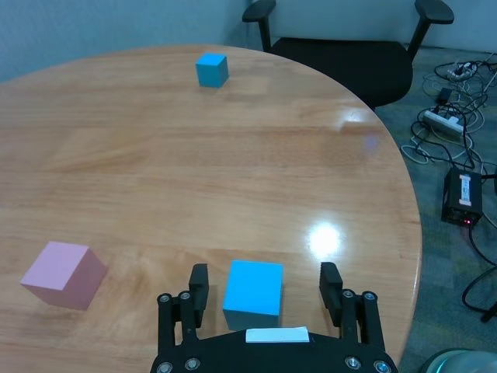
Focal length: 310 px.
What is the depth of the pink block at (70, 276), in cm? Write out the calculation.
Actual span ≈ 4.2 cm
Endpoints: (37, 257), (95, 291)
Span in pixels = sqrt((95 - 37)^2 + (291 - 257)^2) = 67 px
Depth = focal length * actual span / span in pixels = 310 * 4.2 / 67 = 19.4 cm
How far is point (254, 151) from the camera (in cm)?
29.3
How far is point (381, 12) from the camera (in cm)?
115.7
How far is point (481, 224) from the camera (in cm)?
111.2
